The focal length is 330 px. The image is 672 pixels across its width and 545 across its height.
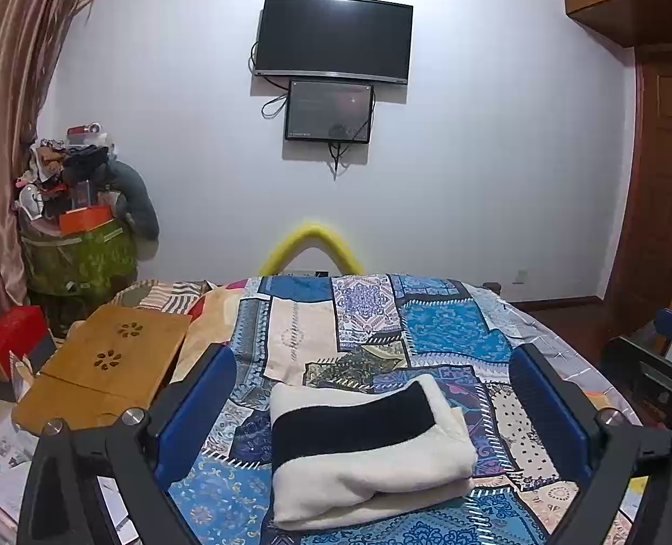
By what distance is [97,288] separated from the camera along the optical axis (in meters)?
1.215

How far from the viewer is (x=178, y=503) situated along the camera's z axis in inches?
12.68

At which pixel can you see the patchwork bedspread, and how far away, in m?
(425, 336), 0.721 m

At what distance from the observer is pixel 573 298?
1992 millimetres

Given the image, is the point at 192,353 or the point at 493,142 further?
the point at 493,142

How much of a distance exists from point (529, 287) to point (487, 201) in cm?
69.7

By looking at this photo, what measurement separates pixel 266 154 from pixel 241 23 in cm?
71.6

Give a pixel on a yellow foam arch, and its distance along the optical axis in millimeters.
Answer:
[309,245], 1694 millimeters

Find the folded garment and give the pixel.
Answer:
(366, 449)

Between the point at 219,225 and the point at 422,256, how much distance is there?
1.088 meters

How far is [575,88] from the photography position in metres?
1.431

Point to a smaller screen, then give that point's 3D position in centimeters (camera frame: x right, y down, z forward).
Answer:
[329,110], at (-4.2, -73.6, 139.0)

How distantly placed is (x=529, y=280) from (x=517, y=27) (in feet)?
5.271

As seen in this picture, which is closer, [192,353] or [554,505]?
[554,505]

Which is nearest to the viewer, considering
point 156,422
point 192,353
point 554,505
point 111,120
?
point 156,422

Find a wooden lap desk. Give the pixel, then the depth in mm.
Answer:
(102, 369), 600 mm

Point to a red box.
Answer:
(7,336)

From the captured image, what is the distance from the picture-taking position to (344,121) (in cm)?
141.4

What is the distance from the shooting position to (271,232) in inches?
65.33

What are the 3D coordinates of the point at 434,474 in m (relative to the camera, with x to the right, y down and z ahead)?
(0.089, 0.199, 0.269)

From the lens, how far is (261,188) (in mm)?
1578

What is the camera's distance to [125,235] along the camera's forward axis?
147.1cm

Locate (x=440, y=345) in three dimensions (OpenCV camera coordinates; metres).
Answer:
(0.221, 0.159, 0.674)
